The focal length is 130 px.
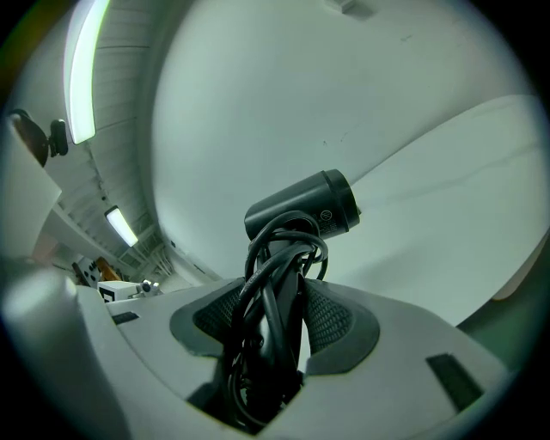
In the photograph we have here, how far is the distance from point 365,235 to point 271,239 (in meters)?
0.296

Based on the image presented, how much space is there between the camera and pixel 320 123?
436 millimetres

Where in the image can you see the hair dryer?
[309, 216]

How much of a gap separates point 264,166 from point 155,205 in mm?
2056

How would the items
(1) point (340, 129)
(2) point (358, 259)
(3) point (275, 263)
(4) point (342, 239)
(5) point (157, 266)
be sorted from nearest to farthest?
(3) point (275, 263), (2) point (358, 259), (4) point (342, 239), (1) point (340, 129), (5) point (157, 266)

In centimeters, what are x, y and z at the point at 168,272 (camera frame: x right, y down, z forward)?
(-419.6, 216.6, 403.1)

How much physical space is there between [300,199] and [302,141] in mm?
502

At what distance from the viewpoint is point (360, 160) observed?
0.458 m

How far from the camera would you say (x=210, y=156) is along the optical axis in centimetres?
71.9

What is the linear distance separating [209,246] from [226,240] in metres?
0.440

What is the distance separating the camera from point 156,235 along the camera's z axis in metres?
2.518

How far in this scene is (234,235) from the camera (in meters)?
1.119

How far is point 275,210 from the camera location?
137mm

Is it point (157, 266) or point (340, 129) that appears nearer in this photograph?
point (340, 129)

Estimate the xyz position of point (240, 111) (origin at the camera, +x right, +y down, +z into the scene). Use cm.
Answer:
(-16.4, -51.0, 50.5)

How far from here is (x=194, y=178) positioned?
0.887m

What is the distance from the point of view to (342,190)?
117 mm
